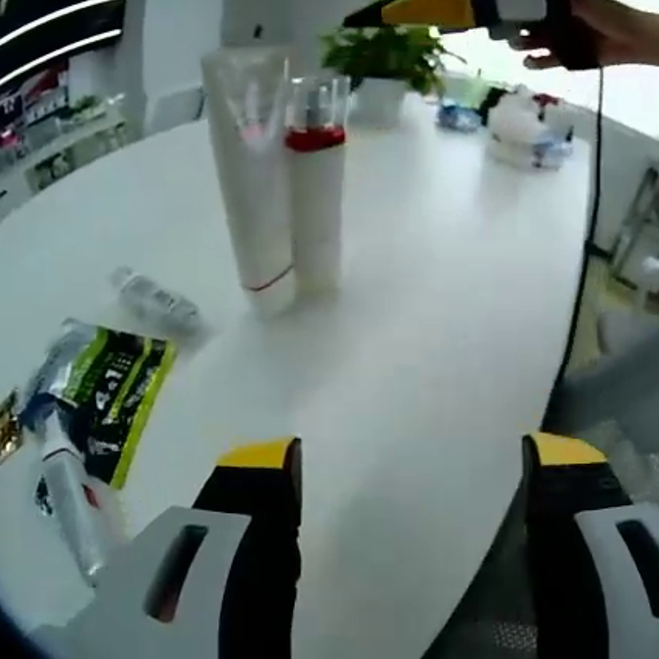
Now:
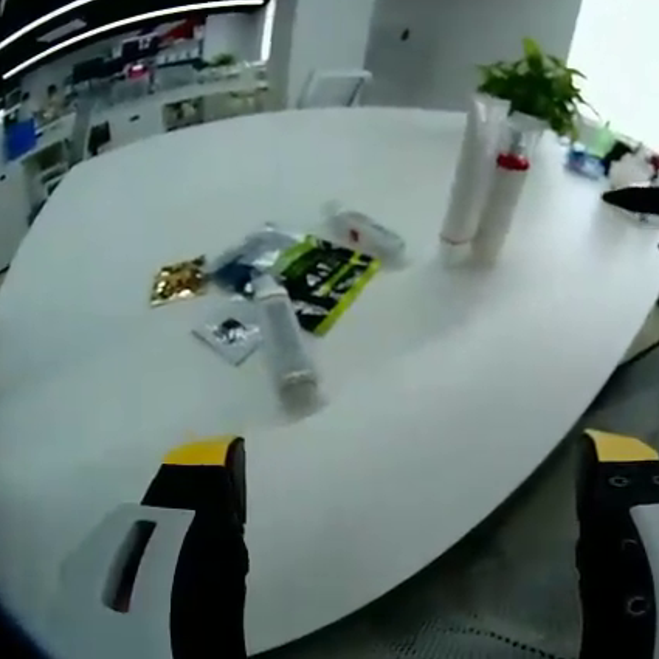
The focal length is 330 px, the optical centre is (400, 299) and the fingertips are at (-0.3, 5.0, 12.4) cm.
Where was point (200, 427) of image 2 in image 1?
out of view
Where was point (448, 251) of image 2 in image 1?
[259, 299]
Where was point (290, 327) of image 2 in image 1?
[70, 499]
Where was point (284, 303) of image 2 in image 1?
[63, 463]
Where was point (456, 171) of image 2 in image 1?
[221, 184]
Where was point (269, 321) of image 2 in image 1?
[52, 494]
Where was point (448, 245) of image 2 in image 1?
[253, 293]
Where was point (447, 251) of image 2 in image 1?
[257, 300]
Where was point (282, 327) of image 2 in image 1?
[63, 502]
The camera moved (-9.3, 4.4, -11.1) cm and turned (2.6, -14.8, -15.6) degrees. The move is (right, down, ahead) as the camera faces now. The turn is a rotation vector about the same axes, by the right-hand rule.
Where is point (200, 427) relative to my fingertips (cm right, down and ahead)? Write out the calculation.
Same point in image 1: out of view, so can't triangulate
Depth ~ 18.4 cm
Right of the camera ~ -13.8 cm
Down from the camera ~ 8.8 cm
Offset = (right, down, depth) - fingertips = (-13.8, 8.8, 18.4) - (-0.3, 5.0, 12.4) = (-13.5, 3.8, 6.0) cm
Between the fingers? no
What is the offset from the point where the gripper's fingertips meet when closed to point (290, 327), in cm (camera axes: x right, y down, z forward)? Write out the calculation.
Same point in image 1: (70, 499)
Lens distortion: too large to triangulate
Depth ~ 22.8 cm
Right of the camera ~ -8.0 cm
Down from the camera ~ 2.0 cm
Offset = (right, down, depth) - fingertips = (-8.0, 2.0, 22.8) - (-0.3, 5.0, 12.4) = (-7.7, -3.0, 10.4) cm
Between the fingers? no
